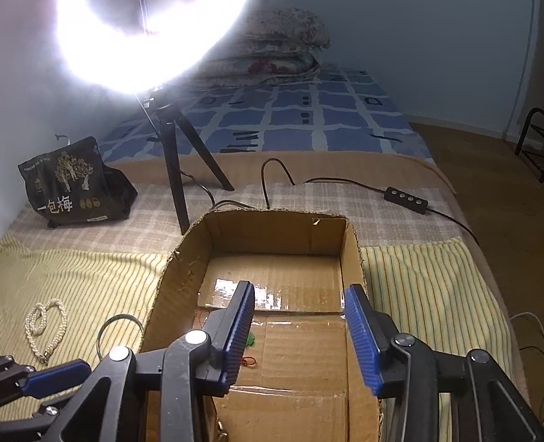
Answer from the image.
<question>Between the surface at (80, 133) and the surface at (300, 436), which is nearer the lens? Reply in plain English.</question>
<answer>The surface at (300, 436) is in front.</answer>
<question>In terms of depth, which comes first from the camera: the surface at (112, 265) or the surface at (488, 69)? Reply in plain English.</question>
<answer>the surface at (112, 265)</answer>
<question>Find the depth of the surface at (151, 225). Reply in plain English.</question>
<answer>Roughly 14.8 inches.</answer>
<question>Check whether the distance from the camera to the surface at (360, 219) is below 9.4 inches. Answer yes or no.</question>
<answer>No</answer>
<question>depth from camera for the surface at (353, 119)
Reply in plain English.</question>
<answer>26.1 inches or so.</answer>
